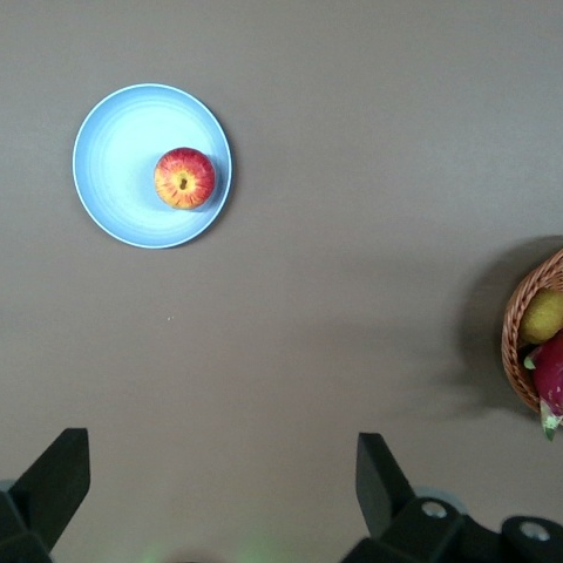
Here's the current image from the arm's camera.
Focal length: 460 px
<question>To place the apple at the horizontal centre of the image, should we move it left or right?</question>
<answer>right</answer>
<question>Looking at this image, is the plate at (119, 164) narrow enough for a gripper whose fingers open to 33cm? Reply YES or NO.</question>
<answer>YES</answer>
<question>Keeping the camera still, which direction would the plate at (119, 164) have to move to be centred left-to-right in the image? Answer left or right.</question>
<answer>right</answer>
